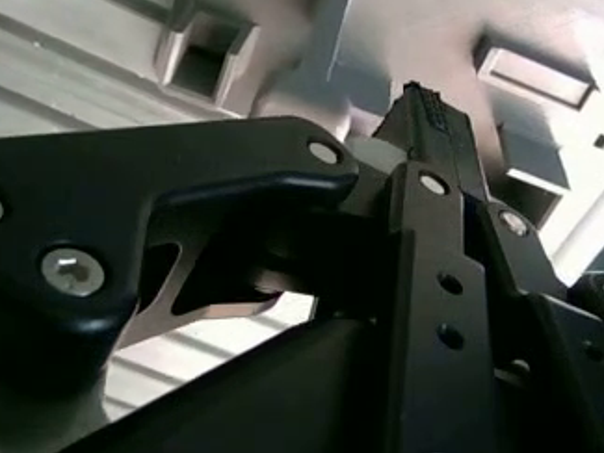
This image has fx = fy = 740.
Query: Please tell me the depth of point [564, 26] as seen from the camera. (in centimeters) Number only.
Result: 32.6
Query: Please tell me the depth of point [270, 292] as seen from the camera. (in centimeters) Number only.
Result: 11.7
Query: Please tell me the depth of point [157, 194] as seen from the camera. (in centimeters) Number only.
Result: 9.4
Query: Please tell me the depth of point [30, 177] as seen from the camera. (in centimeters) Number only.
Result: 8.8
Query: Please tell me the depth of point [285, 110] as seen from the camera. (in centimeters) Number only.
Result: 21.6
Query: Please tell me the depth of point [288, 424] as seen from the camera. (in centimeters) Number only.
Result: 7.5
